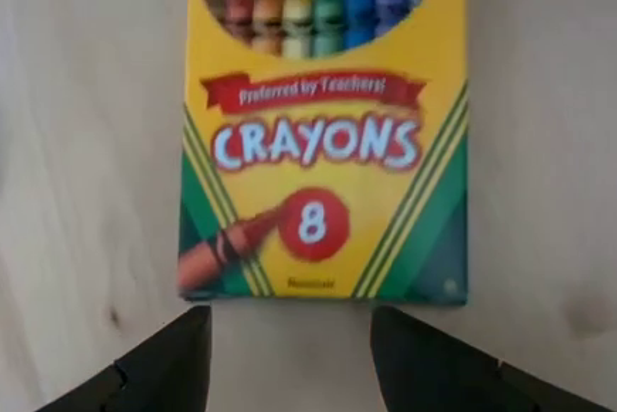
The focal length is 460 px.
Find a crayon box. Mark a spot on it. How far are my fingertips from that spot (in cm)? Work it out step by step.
Where the fingertips would meet: at (298, 326), depth ≈ 10.9 cm
Crayon box: at (322, 209), depth ≈ 11.1 cm
Ahead = object depth - fingertip depth = 11.1 - 10.9 = 0.2 cm
Right of the fingertips ≈ 0.6 cm
Down from the fingertips ≈ -2.8 cm
Distance = √(ahead² + right² + down²) = √(0.2² + 0.6² + (-2.8)²) = 2.9 cm
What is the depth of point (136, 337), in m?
0.13
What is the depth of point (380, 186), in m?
0.11
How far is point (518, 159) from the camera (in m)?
0.11
